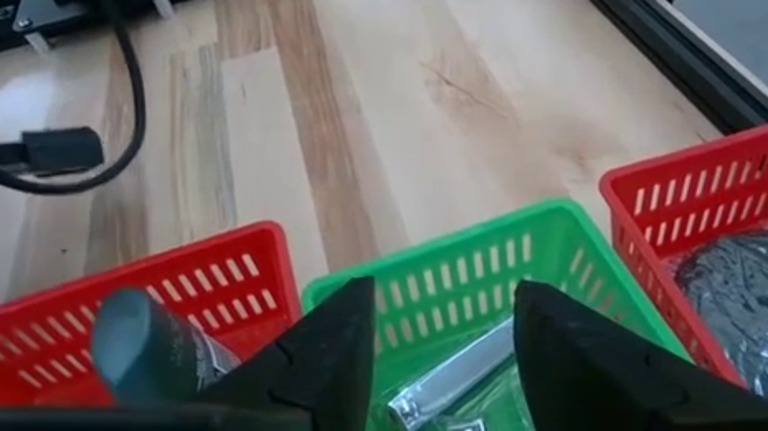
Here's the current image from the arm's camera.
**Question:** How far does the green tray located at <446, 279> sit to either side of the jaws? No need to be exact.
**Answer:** right by 1 centimetre

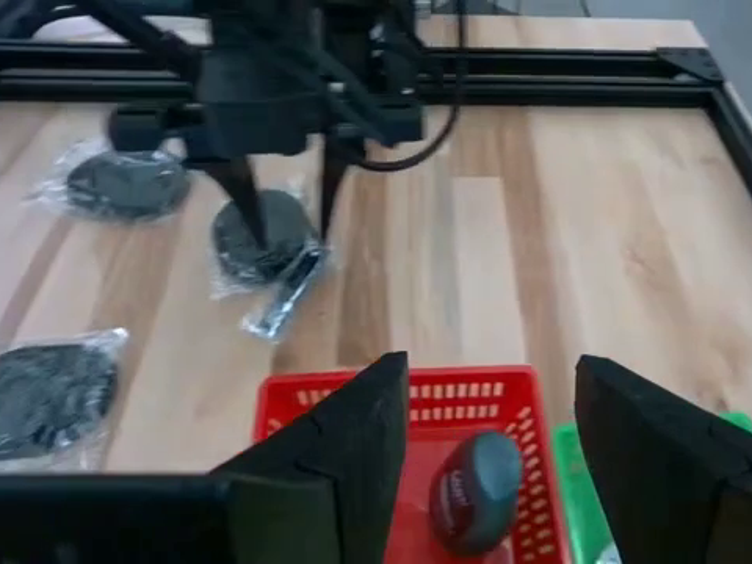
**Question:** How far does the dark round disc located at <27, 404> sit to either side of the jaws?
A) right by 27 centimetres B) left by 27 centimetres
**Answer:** B

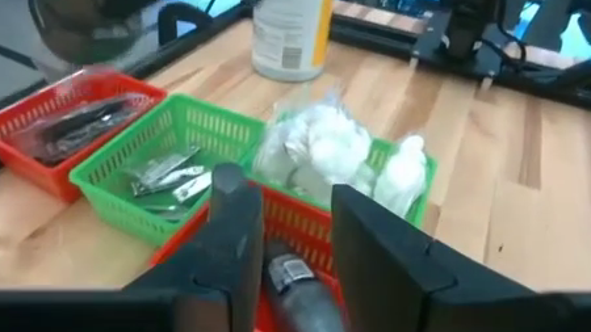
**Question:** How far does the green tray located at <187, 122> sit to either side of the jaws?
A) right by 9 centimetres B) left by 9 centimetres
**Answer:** B

